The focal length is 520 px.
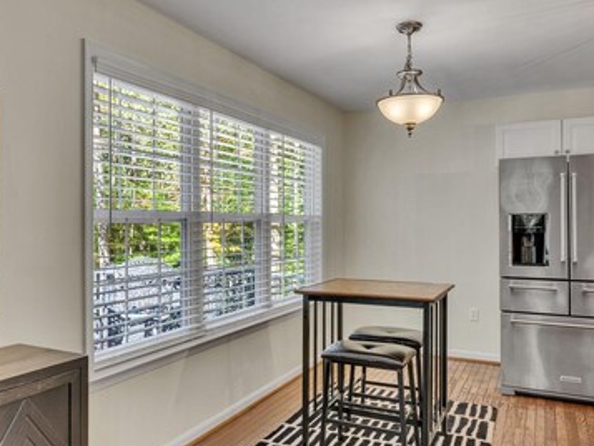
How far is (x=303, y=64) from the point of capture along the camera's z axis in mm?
3853

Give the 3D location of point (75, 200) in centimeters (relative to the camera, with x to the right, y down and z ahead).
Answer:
(-103, -10, 236)

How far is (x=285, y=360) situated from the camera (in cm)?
435

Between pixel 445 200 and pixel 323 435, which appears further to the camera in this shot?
pixel 445 200

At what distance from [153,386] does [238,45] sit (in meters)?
2.19

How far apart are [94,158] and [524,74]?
3.36 m

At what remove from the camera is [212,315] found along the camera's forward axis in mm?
3387

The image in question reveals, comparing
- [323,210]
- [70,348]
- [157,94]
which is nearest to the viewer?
[70,348]

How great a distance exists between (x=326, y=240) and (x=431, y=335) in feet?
7.31

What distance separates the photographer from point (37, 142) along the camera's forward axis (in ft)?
7.16

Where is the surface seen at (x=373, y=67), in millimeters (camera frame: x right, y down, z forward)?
(569, -1169, 3938)

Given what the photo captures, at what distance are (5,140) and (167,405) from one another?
169cm

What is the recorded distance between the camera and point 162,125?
2.92 m

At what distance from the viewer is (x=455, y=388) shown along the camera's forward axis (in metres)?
4.33

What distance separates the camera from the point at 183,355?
3.06m

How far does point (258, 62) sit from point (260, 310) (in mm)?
1848

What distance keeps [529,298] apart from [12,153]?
3707mm

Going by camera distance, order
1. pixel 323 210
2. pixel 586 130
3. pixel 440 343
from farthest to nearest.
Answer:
pixel 323 210
pixel 586 130
pixel 440 343

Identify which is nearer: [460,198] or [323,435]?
[323,435]

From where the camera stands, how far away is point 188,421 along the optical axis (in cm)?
312

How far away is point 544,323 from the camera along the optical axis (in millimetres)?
4067

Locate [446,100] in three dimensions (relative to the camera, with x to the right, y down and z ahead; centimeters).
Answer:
(142, -117, 504)

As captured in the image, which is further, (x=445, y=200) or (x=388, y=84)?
(x=445, y=200)
